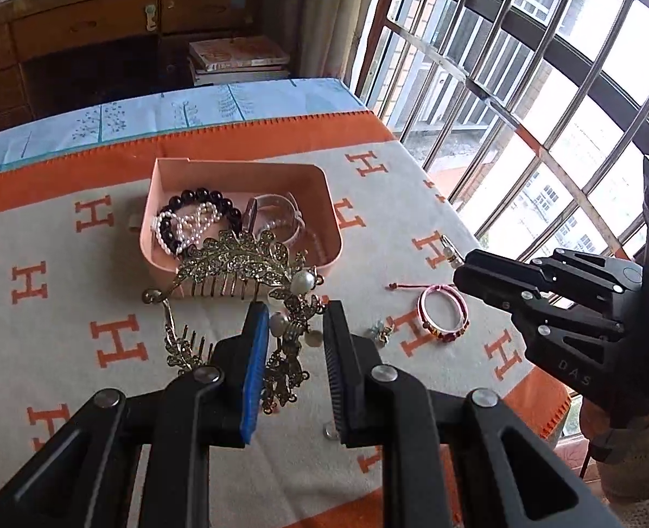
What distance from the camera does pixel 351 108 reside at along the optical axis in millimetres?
507

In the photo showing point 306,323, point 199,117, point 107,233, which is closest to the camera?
point 306,323

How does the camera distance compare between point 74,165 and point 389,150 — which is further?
point 389,150

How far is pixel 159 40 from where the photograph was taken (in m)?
0.766

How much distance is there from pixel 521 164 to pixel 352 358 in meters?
0.689

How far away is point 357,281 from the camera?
335 mm

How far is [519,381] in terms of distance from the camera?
0.314 metres

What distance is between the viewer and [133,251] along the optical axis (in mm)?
287

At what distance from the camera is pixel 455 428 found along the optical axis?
72mm

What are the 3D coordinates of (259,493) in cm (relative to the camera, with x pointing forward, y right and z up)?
(21.1, -4.5, -18.1)

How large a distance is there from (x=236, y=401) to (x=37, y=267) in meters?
0.314

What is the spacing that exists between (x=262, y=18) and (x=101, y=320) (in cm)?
106.1

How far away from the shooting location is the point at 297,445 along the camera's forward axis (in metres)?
0.240

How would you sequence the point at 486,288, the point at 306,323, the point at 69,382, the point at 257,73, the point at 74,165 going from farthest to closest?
1. the point at 257,73
2. the point at 74,165
3. the point at 69,382
4. the point at 486,288
5. the point at 306,323

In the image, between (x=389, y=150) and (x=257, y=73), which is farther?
(x=257, y=73)

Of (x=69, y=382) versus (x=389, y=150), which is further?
(x=389, y=150)

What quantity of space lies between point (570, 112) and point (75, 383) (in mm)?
794

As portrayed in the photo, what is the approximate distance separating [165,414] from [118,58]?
116.5 centimetres

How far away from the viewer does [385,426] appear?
0.073 m

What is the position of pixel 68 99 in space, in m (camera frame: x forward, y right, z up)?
(0.795, -0.888, 0.544)

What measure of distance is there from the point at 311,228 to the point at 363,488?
257 millimetres

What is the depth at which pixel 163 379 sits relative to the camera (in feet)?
0.782

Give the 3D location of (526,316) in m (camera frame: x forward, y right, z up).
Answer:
(0.152, 0.107, -0.031)
